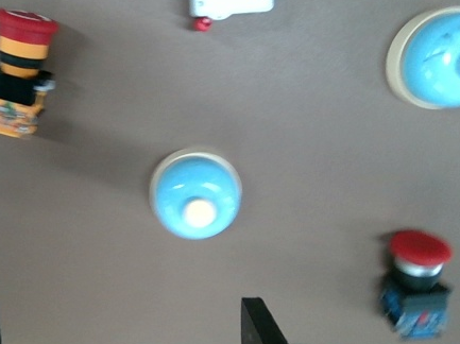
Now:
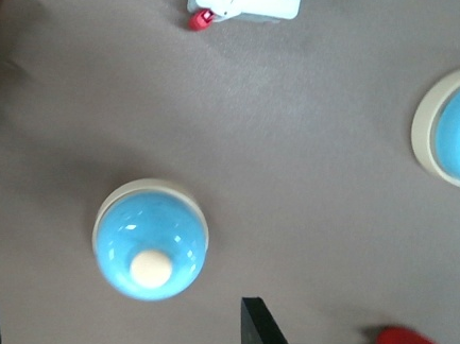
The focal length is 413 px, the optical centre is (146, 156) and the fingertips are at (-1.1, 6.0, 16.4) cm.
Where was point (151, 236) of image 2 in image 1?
[195, 190]
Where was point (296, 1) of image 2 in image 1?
out of view
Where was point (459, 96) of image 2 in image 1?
[415, 38]
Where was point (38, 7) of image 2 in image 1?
[82, 38]
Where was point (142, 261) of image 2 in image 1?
[192, 209]
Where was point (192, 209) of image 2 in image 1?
[223, 165]
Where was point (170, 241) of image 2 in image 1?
[211, 192]
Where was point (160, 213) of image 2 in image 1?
[199, 173]
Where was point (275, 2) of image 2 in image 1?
[255, 1]
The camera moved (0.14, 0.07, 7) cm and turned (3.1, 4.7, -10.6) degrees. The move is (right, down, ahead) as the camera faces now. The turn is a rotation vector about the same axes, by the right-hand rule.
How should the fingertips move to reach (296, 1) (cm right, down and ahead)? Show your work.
In image 1: out of view, so can't triangulate
Estimated depth: about 17.4 cm
Right of the camera = (x - centre x) * depth / focal length = (296 - 146) * 17.4 / 413 = 6.3 cm
Down from the camera = (y - centre y) * depth / focal length = (1 - 156) * 17.4 / 413 = -6.5 cm
Offset = (right, down, depth) - fingertips = (6.3, -6.5, 17.4) - (-1.1, 6.0, 16.4) = (7.4, -12.5, 1.0) cm
Is that point where the fingertips would close? no
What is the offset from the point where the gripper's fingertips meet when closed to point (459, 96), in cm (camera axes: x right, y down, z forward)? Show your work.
In image 1: (415, 38)
Lens distortion: small
With the camera's turn undone = (415, 38) rotated by (-3.1, -4.7, 10.6) degrees = (381, 112)
Parallax in x = 381 - 459 = -78 px
Pixels from centre = 381 - 146 = 235 px
Depth = (focal length * move right - pixels from centre * move ahead) / parallax = (413 * 0.14 - 235 * 7) / (-78) = (57.82 - 1645) / (-78) = -1587.18 / (-78) = 20.3 cm
Right of the camera: about 15.6 cm
Down from the camera: about -3.0 cm
Offset = (right, down, depth) - fingertips = (15.6, -3.0, 20.3) - (-1.1, 6.0, 16.4) = (16.7, -9.0, 3.9) cm
Is that point where the fingertips would close? no
